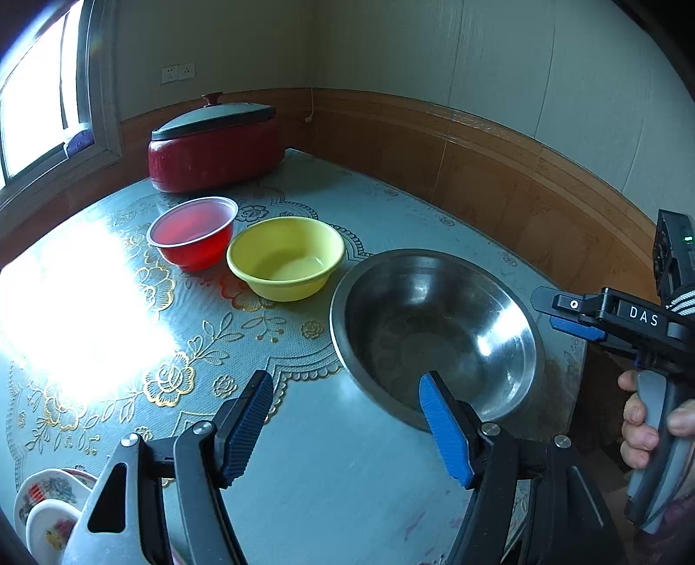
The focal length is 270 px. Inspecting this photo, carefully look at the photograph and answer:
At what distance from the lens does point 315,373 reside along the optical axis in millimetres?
213

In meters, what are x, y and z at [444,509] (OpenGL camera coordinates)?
(0.071, -0.147, -0.139)

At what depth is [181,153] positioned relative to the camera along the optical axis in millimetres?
372

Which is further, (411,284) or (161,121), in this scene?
(161,121)

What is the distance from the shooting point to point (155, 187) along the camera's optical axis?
1.382ft

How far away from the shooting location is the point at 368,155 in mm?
1266

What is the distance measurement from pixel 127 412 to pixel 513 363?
0.33 meters

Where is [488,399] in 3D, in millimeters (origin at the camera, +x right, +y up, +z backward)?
(115, -77, -182)

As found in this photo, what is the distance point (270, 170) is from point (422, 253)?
17.74 inches

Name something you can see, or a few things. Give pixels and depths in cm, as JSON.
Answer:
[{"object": "table", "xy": [326, 478], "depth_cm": 15.5}, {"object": "steel bowl", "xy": [435, 335], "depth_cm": 24.0}]

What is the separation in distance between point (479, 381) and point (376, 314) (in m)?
0.11

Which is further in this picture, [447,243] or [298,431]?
[447,243]

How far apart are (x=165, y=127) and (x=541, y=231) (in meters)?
1.22

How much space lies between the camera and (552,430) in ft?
0.58

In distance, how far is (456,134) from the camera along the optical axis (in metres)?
0.88

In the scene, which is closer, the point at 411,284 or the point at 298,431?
the point at 298,431

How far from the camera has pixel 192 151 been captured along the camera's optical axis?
37.6 centimetres

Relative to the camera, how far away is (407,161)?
1127 mm
